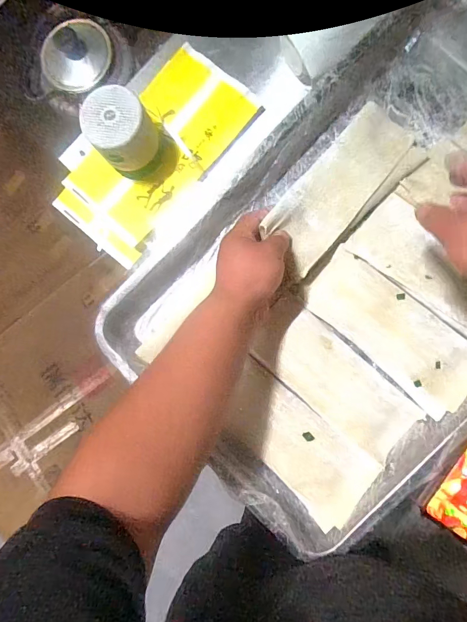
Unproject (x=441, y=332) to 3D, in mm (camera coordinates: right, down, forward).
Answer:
(247, 26, 440)

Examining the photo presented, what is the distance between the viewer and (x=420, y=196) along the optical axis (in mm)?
441

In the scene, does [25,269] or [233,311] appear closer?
[233,311]

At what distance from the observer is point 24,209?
4.589 feet

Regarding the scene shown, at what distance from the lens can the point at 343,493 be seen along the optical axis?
1.417 feet

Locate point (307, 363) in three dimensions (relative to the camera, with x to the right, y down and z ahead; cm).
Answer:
(8.6, 6.2, 43.3)

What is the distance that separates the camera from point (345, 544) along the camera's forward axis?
0.413 m

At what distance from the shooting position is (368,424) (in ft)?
1.426

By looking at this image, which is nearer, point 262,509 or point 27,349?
point 262,509

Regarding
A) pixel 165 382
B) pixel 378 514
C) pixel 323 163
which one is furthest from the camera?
pixel 323 163

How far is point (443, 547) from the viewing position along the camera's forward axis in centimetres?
43.2

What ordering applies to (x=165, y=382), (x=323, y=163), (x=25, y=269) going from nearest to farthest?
(x=165, y=382)
(x=323, y=163)
(x=25, y=269)

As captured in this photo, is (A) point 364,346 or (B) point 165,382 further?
(A) point 364,346

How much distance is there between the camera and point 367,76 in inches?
18.26

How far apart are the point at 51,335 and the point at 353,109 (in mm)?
1357

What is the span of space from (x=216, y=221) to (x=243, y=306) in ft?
0.489

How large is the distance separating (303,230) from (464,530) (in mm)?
402

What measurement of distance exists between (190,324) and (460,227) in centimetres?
24.7

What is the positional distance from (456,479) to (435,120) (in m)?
0.440

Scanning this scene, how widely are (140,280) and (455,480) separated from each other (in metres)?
0.445

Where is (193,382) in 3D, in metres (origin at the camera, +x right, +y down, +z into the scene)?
(-0.036, 0.064, 0.328)

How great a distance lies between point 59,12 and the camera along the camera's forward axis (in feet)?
2.167

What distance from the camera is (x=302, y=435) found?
44.2 cm
